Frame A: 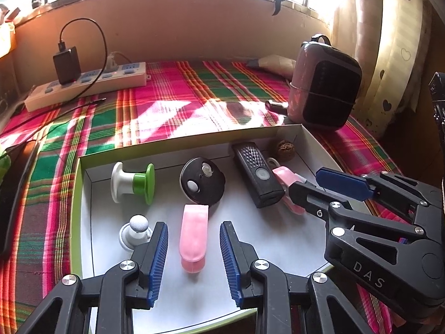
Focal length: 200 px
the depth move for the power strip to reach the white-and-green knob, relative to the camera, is closer
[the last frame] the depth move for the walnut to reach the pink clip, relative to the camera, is closer
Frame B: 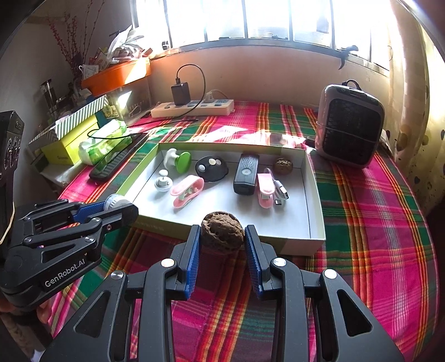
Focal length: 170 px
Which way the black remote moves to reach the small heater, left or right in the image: right.
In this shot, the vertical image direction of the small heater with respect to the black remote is up.
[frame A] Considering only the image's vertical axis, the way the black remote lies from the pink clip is up.
